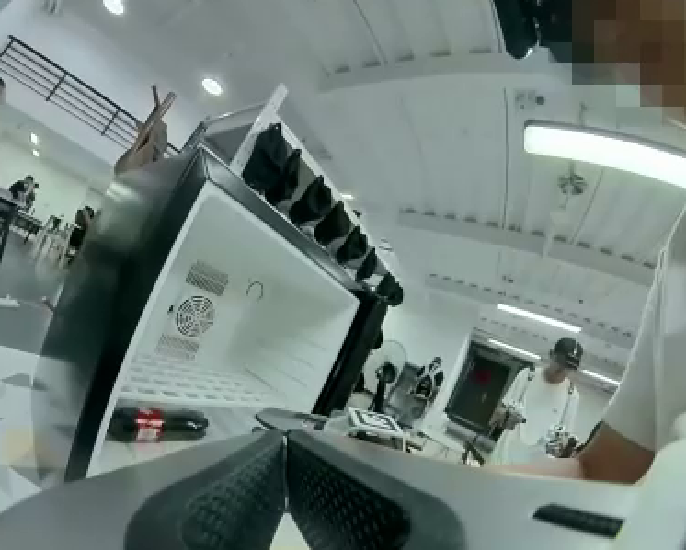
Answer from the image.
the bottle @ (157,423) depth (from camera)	0.361 m
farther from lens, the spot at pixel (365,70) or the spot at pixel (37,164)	The spot at pixel (37,164)
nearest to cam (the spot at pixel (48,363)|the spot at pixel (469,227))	The spot at pixel (48,363)
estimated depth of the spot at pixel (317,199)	1.248 m
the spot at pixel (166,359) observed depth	0.412 m
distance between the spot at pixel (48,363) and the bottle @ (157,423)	0.206 m
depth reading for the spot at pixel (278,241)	0.319 m
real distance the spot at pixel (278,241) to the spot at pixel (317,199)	0.978 m
